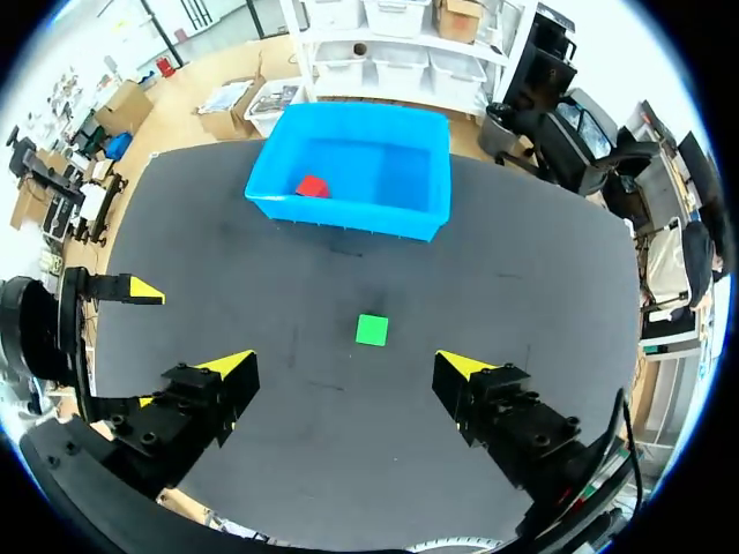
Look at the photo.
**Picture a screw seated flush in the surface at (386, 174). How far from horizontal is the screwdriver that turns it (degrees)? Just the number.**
89

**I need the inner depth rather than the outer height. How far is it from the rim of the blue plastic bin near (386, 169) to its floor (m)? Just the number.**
0.070

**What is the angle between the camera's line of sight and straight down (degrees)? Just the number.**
13

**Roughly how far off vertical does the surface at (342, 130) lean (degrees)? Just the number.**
6

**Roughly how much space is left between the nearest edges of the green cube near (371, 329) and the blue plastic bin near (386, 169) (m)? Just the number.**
0.092

